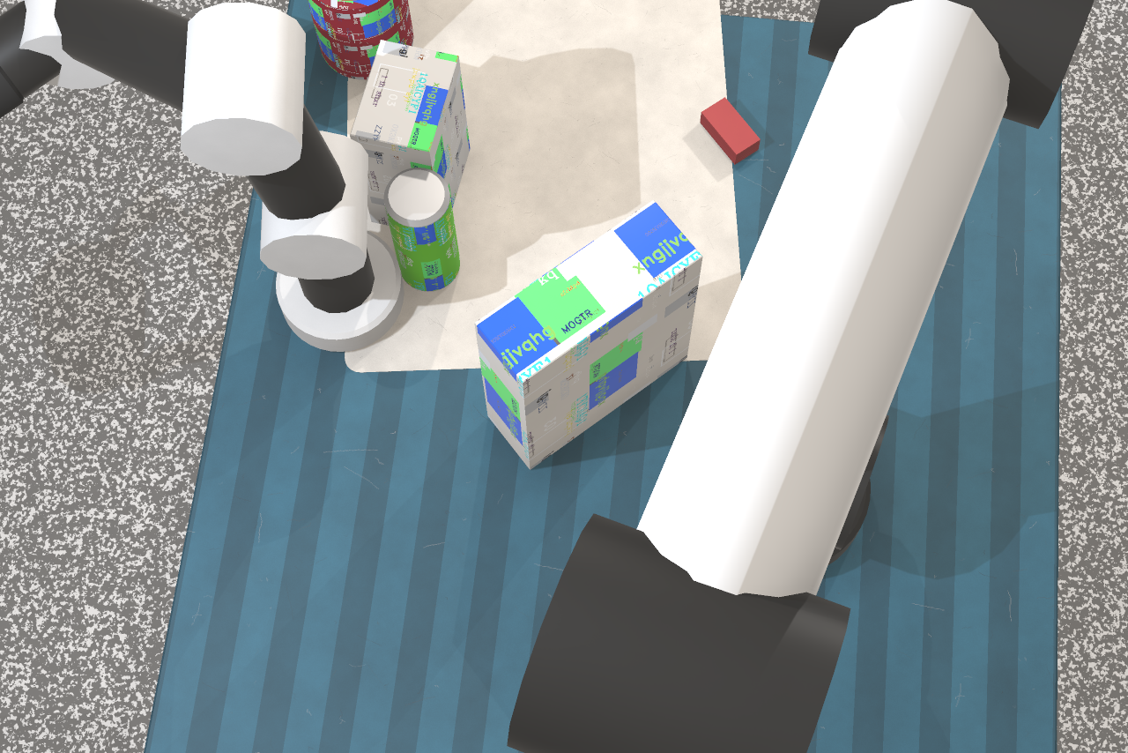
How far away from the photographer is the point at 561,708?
0.719 meters

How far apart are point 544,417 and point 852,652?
310mm

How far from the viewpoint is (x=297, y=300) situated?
146.1cm

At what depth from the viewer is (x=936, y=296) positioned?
4.907 feet

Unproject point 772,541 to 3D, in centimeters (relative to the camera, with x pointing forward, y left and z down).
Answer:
(73.9, -8.8, 7.0)

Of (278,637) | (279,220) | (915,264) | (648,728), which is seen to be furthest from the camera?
(278,637)

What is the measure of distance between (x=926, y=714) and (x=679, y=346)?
353 mm

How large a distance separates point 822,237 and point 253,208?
85.4cm

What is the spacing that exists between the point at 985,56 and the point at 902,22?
0.041 metres

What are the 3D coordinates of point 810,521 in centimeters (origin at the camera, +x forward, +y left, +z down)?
(74.7, -10.6, 6.2)

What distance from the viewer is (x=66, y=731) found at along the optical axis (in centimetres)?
220.9

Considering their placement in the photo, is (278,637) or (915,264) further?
(278,637)

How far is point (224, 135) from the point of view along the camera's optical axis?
114.5 centimetres

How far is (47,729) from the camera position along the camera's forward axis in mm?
2210

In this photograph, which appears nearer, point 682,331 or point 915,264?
point 915,264

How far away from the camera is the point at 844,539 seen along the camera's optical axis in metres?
1.303

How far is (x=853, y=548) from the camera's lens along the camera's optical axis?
1416 millimetres
